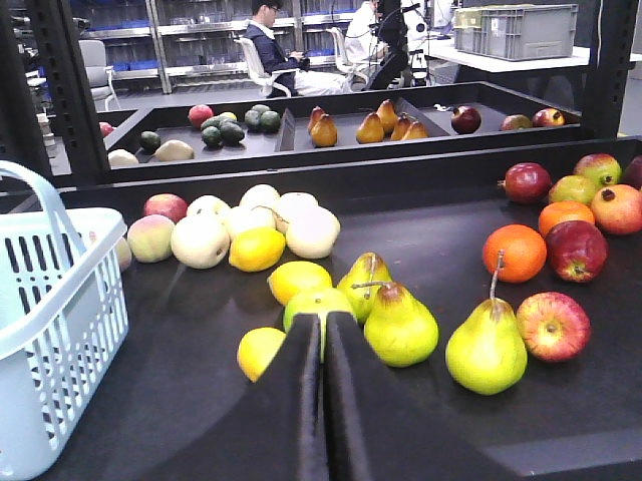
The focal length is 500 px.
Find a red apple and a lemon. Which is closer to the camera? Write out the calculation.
Red apple: at (576, 245), depth ~ 63.2 cm
Lemon: at (257, 248), depth ~ 71.6 cm
Compare the depths: 63.2 < 71.6
Closer to the camera: red apple
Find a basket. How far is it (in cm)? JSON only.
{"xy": [63, 313], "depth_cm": 44.0}
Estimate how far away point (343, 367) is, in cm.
9.0
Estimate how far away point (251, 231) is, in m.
0.735
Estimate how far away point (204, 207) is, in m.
0.821
